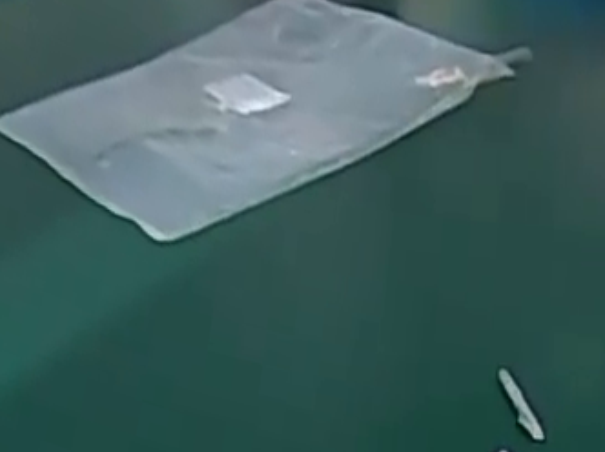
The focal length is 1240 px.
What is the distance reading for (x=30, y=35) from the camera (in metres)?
1.33

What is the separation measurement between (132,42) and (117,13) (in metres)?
0.04

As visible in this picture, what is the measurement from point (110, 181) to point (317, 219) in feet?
0.45

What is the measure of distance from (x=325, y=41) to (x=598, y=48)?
19.6 centimetres

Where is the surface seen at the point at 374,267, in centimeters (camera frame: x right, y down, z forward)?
(5.0, 2.8, 85.8)

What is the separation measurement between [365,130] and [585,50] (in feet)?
0.59

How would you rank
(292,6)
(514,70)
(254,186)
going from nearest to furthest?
(254,186), (514,70), (292,6)

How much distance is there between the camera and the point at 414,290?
0.88m

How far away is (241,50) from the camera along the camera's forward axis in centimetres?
94.5

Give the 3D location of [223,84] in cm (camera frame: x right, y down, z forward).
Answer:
(-5.8, -10.2, 90.9)

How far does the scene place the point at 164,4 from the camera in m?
1.28

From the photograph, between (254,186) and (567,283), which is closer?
(254,186)

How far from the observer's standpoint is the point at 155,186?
0.80 m

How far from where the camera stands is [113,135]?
0.84 meters

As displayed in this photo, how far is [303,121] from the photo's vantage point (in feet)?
2.69

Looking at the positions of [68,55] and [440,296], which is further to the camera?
[68,55]

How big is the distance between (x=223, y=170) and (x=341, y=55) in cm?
16.2

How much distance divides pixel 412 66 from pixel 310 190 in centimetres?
14.4

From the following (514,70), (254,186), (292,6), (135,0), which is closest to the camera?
(254,186)

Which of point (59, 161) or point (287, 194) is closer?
point (287, 194)

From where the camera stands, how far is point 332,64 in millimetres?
892

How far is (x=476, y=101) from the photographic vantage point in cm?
82.9

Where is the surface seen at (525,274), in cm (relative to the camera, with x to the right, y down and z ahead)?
(15.6, 3.4, 87.3)
